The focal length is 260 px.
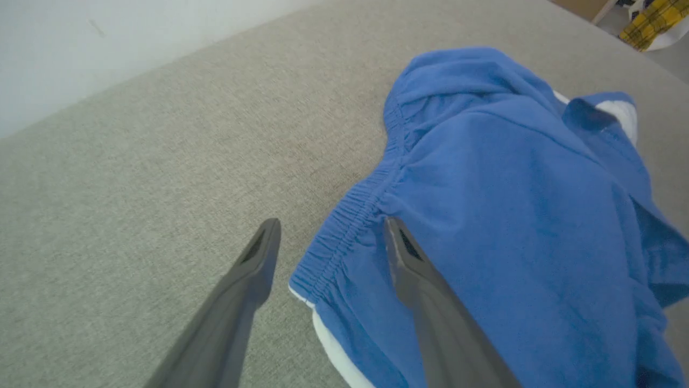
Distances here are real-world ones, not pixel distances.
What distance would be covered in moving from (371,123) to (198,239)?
0.472 feet

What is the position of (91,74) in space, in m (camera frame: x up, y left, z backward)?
(0.135, 0.303, -0.305)

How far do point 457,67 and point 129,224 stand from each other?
22.7cm

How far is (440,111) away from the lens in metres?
0.172

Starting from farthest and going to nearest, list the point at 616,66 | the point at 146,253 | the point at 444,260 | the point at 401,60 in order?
the point at 616,66 > the point at 401,60 > the point at 146,253 > the point at 444,260

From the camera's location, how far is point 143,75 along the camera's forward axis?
24.9 cm

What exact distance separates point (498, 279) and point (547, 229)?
0.037 metres

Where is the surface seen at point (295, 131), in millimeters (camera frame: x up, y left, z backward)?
(42, 36, -200)

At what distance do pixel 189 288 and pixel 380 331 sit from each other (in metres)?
0.098

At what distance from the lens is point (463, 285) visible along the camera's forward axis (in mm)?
112

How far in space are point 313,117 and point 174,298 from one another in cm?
14.8

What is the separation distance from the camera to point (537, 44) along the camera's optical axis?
32.1 centimetres

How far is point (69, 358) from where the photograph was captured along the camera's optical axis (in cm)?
11.5

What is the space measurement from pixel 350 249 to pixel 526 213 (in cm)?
8.7

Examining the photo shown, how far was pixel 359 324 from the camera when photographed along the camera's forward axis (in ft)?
0.366

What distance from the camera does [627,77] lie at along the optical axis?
304mm

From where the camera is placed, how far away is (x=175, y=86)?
0.759 feet

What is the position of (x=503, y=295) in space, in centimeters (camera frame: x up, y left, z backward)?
(-4.7, -6.9, -11.4)

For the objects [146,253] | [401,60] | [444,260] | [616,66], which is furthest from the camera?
[616,66]

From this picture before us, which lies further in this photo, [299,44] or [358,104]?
[299,44]

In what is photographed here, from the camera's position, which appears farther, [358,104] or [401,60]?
[401,60]

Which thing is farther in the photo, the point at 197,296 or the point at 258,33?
the point at 258,33

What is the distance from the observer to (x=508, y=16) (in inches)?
14.17
